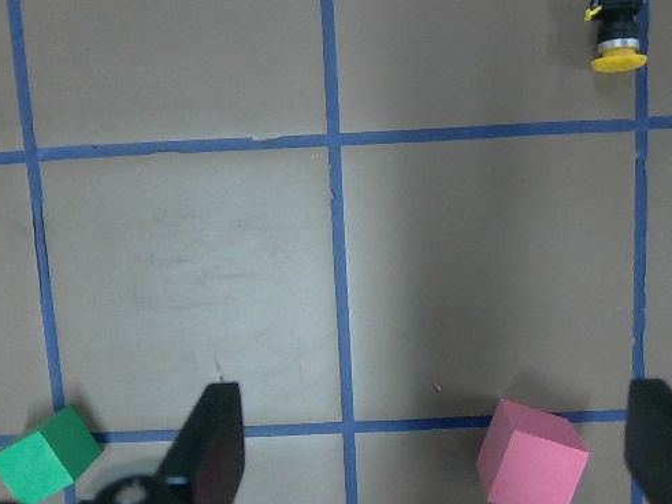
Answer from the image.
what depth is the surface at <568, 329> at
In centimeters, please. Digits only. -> 51
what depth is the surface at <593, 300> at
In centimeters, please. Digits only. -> 50
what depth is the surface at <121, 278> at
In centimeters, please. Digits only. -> 53
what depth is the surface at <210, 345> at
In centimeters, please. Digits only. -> 53
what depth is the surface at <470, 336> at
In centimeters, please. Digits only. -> 51
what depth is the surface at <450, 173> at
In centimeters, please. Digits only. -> 49
